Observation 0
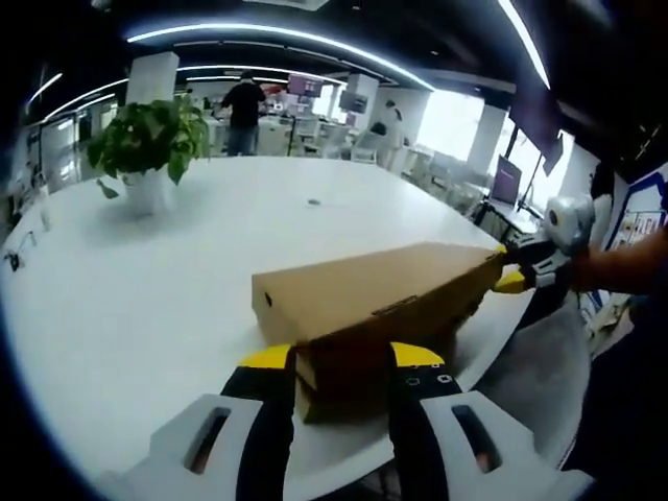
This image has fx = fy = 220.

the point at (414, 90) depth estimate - 476.7 cm
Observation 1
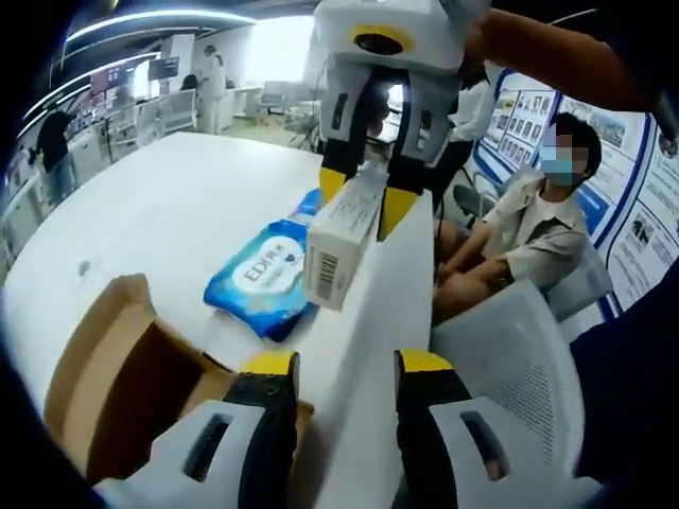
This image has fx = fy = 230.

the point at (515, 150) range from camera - 191.9 cm
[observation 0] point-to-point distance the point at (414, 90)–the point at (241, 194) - 642.4 cm
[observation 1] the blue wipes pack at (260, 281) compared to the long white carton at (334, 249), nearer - The long white carton
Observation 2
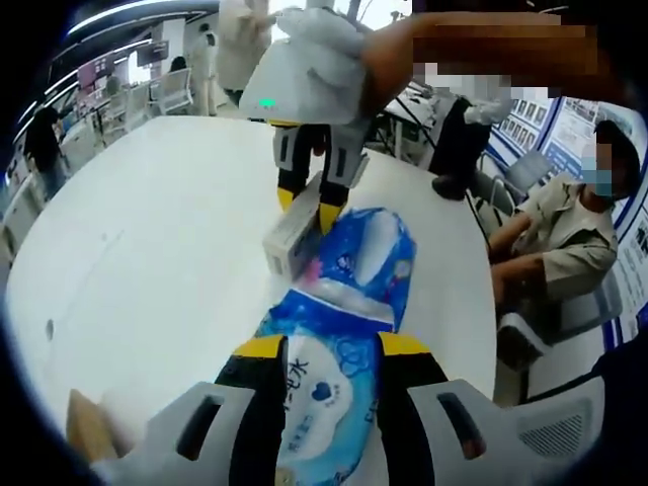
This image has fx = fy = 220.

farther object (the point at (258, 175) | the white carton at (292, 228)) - The point at (258, 175)
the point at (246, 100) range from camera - 9.7 cm
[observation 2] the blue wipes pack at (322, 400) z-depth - 12.1 cm
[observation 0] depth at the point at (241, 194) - 59.5 cm
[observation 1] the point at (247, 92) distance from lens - 328.2 cm
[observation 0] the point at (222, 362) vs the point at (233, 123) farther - The point at (233, 123)
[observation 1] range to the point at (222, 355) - 20.5 cm
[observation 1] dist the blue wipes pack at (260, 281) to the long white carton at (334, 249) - 17.2 cm
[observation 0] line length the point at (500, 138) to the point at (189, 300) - 556.3 cm
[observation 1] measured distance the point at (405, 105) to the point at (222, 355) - 29.0 cm
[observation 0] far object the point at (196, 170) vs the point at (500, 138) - The point at (500, 138)
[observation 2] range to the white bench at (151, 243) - 21.2 cm
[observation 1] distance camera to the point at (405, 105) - 11.8 cm
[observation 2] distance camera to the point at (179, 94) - 160.3 cm
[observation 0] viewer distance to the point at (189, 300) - 27.2 cm
